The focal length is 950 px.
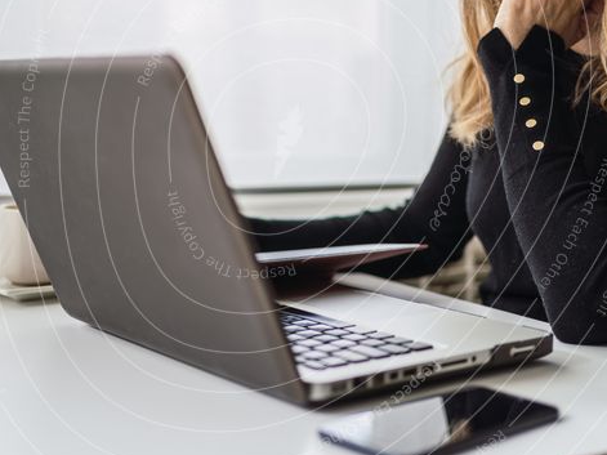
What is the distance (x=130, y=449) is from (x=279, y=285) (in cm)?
34

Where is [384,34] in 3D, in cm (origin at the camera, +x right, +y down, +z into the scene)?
(13, -31, 150)

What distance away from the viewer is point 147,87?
1.61 feet

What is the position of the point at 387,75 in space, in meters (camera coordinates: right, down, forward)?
(0.14, -0.25, 1.53)

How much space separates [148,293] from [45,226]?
150mm

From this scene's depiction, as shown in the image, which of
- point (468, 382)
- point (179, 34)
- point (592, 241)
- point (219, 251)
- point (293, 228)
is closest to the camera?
point (219, 251)

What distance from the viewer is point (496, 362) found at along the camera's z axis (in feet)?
2.11

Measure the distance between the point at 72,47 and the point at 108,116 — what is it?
2.38 ft

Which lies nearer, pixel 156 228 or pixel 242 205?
pixel 156 228

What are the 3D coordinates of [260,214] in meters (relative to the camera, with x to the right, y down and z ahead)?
(-0.06, -0.02, 1.38)

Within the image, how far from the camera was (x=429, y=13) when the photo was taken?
1.52 meters

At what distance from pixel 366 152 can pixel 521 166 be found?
68 centimetres

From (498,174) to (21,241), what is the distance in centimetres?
50

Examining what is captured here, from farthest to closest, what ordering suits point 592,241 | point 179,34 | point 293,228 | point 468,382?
point 179,34 → point 293,228 → point 592,241 → point 468,382

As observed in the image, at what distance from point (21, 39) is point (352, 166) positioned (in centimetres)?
55

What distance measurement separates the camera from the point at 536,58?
0.88m

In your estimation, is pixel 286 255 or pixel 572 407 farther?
pixel 286 255

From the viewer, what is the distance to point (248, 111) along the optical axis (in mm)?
1391

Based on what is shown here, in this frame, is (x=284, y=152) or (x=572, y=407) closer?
(x=572, y=407)

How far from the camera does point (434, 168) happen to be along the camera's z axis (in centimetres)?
117

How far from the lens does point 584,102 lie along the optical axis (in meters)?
0.94

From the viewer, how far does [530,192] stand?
2.71 feet

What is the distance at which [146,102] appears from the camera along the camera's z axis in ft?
1.64
